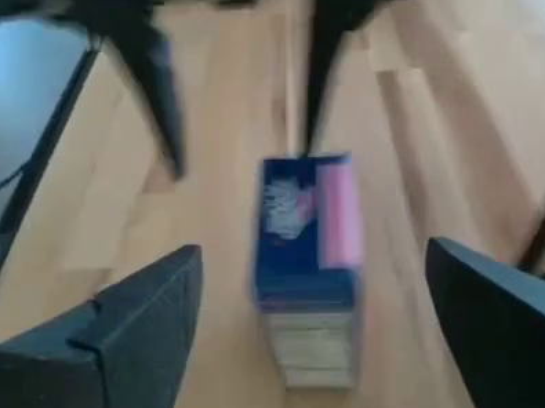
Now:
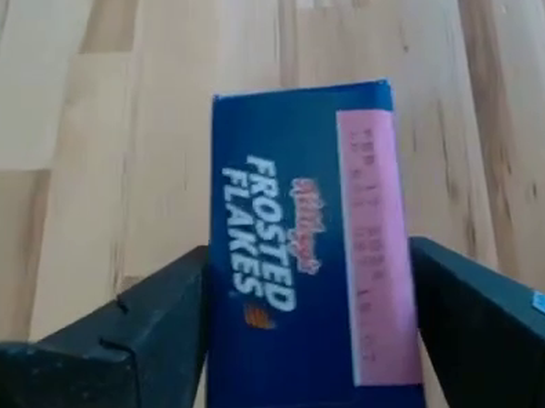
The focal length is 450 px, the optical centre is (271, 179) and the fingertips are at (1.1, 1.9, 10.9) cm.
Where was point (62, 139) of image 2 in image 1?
[124, 247]
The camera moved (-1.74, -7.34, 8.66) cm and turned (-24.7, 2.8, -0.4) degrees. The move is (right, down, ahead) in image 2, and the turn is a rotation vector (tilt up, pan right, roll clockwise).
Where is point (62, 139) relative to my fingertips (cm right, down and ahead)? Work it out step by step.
Match in image 1: (124, 247)
Lens distortion: small
With the camera's turn undone = (124, 247) rotated by (24.7, -2.8, 0.4) degrees = (94, 47)
Parallax in y = 47 − 139 = -92 px
Pixels from centre = 47 − 179 = -132 px
Depth = (focal length × move down − pixels from centre × move ahead) ÷ parallax = (450 × (-7.34) − (-132) × 8.66) ÷ (-92) = (-3303 − (-1143.12)) ÷ (-92) = -2159.88 ÷ (-92) = 23.5 cm
Right of the camera = (x − centre x) × depth ÷ focal length = (62 − 271) × 23.5 ÷ 450 = -10.9 cm
Down from the camera = (y − centre y) × depth ÷ focal length = (139 − 179) × 23.5 ÷ 450 = -2.1 cm
From the fingertips = (right, down, depth) − fingertips = (-10.9, -2.1, 23.5) − (1.1, 1.9, 10.9) = (-12.0, -4.0, 12.6) cm
Is that point where the fingertips would close? no
